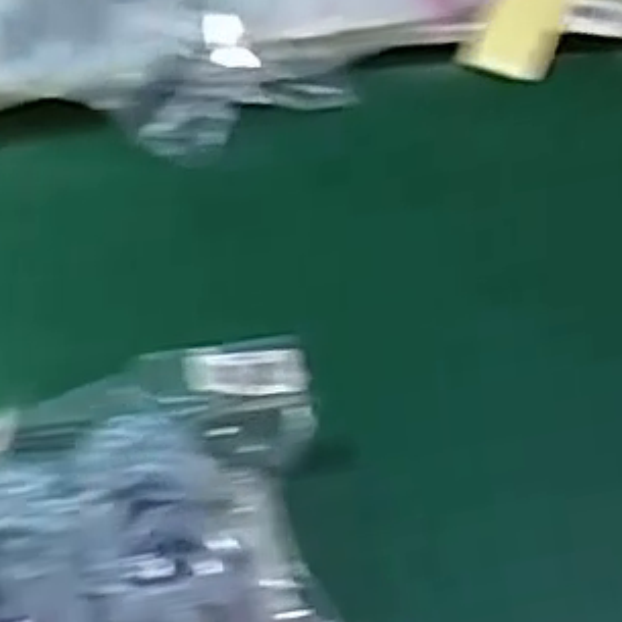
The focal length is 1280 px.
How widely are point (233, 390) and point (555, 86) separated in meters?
0.409

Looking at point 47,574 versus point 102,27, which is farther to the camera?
point 102,27

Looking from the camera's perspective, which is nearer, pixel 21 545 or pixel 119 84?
pixel 21 545

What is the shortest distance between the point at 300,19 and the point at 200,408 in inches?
16.99

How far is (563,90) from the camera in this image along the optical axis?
0.926m

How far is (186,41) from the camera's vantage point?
919 mm

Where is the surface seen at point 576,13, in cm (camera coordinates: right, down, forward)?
(20.0, -22.4, 99.3)

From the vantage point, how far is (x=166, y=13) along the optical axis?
3.062 ft

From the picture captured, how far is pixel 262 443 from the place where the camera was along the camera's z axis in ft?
2.064

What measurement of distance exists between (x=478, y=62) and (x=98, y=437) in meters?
0.468

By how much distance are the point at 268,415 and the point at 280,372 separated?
1.27 inches

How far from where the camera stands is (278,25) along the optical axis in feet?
3.191

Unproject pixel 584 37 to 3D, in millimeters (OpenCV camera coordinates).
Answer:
(204, -203, 979)

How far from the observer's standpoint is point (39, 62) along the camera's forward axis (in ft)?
2.973

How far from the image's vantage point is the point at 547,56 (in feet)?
3.055

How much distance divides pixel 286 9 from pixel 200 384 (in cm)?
41.8

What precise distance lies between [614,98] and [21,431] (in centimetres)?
47.5

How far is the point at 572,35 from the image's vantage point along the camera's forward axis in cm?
98.7

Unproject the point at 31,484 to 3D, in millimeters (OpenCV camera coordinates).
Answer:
(-128, 80, 582)

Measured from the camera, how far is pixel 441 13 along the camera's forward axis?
0.974m
